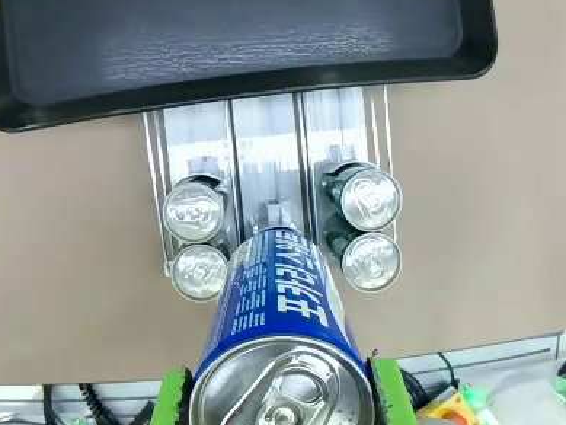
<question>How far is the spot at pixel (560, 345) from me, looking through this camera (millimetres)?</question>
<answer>Roughly 771 millimetres from the viewpoint.</answer>
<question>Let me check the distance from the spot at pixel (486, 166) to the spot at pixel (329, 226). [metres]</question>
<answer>That's roughly 0.204 metres.</answer>
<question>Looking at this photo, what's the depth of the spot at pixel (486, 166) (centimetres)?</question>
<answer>I'd estimate 57.8 centimetres.</answer>
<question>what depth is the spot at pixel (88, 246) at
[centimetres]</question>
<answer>Roughly 56.3 centimetres from the viewpoint.</answer>
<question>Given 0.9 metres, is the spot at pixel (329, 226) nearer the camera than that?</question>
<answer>yes</answer>
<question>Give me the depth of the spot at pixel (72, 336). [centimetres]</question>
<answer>Looks like 57.6 centimetres.</answer>
